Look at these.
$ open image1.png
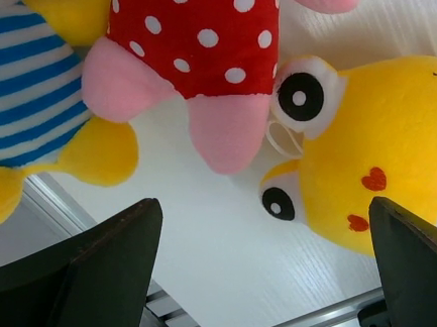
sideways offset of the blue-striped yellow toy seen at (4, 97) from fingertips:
Left 4.3in
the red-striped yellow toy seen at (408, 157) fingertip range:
2.8in
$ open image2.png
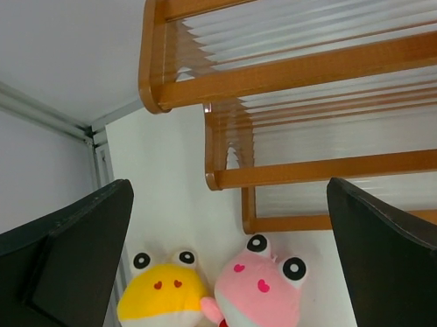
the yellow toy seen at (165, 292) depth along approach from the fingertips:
2.2in
